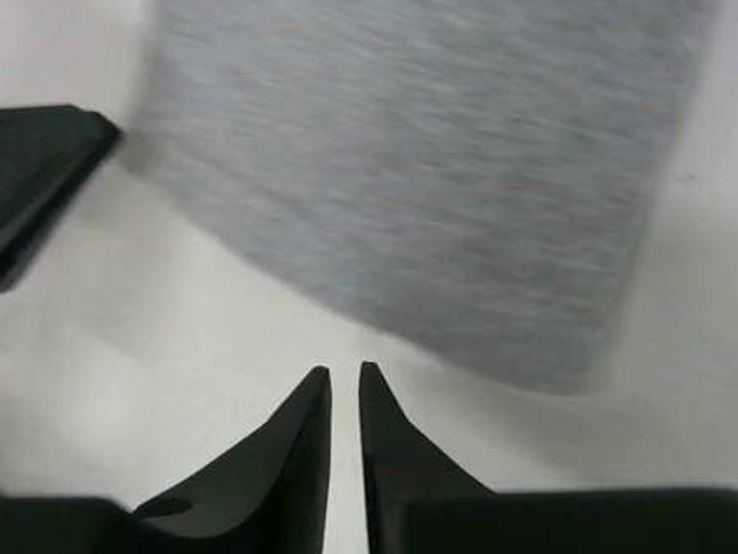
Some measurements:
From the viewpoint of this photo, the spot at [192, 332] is 27 centimeters away.
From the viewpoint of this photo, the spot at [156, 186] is 28 centimeters away.
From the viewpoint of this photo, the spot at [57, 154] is 20 centimeters away.
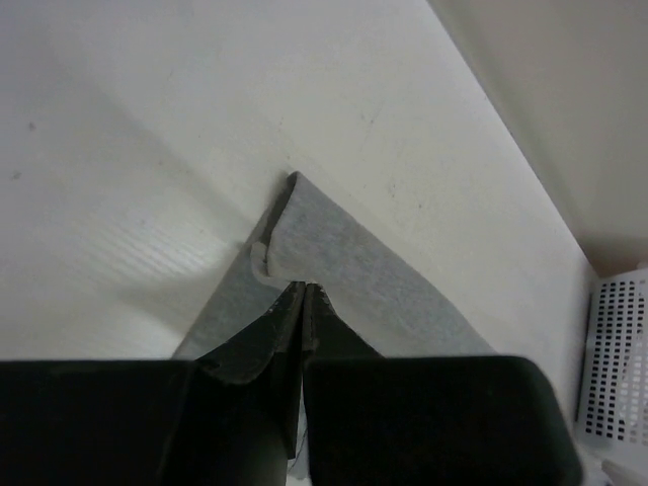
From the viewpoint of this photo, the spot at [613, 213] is 60 centimeters away.
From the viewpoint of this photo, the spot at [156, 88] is 22 centimeters away.
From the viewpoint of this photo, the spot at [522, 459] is 3 centimeters away.
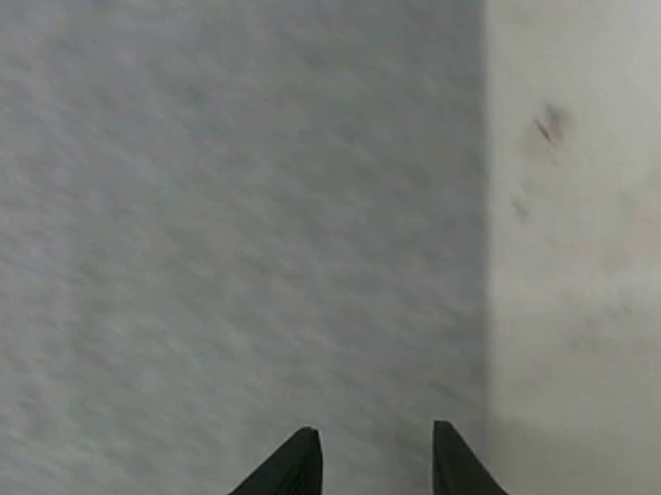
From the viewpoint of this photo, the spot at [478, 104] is 18 centimeters away.
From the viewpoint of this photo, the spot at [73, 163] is 24 centimeters away.
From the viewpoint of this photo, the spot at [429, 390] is 18 centimeters away.
